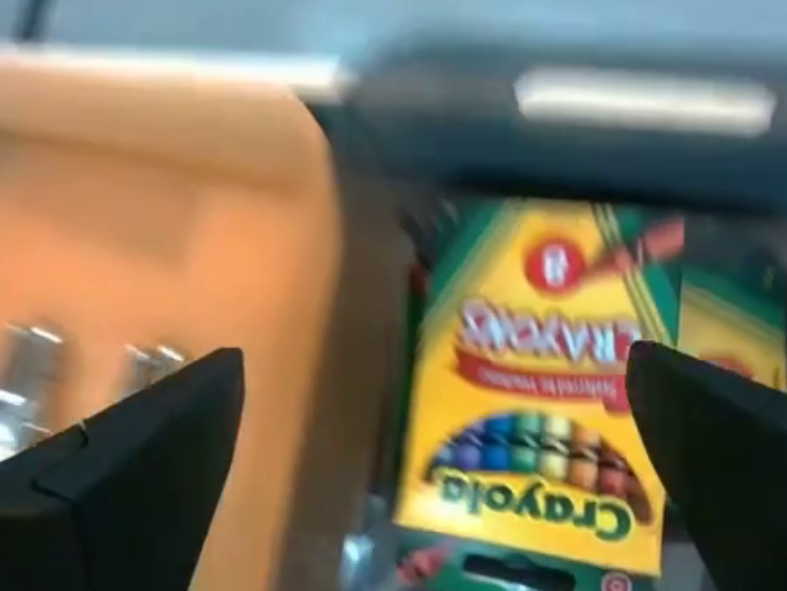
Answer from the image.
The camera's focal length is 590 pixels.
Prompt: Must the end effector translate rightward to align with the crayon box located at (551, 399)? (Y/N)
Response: Y.

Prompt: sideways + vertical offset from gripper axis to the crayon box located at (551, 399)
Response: Right by 3.3 cm, down by 3.4 cm.

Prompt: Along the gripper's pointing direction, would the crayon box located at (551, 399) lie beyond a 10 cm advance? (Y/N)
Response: N.

